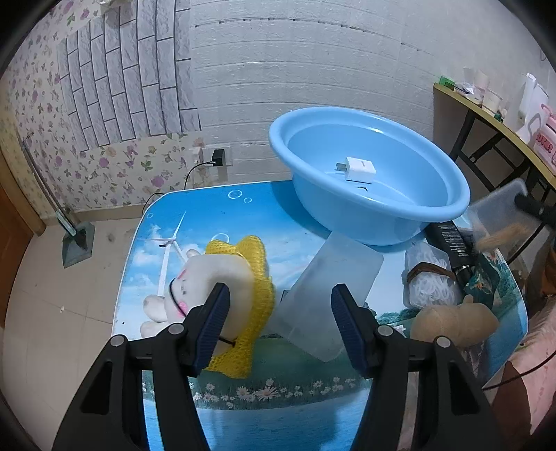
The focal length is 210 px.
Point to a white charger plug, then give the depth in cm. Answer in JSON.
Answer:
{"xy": [359, 169], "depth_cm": 29.5}

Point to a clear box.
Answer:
(496,215)

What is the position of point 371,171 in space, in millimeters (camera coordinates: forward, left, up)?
(295, -140, 92)

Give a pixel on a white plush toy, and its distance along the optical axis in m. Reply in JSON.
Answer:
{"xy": [205, 281], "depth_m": 0.128}

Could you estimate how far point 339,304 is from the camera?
10.0 cm

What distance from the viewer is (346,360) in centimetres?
15.2

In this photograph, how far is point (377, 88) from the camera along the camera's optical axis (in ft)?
1.891

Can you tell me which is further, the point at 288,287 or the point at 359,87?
the point at 359,87

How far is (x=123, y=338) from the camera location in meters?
0.060

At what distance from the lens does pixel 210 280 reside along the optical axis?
0.128 meters

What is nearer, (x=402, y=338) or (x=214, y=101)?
(x=402, y=338)

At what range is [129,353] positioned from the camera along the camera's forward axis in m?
0.057

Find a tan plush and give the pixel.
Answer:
(455,322)

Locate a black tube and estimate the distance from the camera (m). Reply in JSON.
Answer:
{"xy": [451, 243], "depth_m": 0.211}

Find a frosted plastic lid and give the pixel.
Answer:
(327, 295)

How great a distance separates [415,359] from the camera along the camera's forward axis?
58mm

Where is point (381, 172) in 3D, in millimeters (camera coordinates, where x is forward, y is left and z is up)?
(316, -169, 98)

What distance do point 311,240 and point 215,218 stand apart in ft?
0.395

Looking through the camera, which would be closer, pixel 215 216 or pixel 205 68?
pixel 215 216

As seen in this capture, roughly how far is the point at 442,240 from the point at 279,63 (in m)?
0.657

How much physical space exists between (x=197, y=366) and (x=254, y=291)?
0.245 ft

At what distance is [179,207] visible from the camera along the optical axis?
270mm

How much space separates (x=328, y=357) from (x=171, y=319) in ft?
0.417
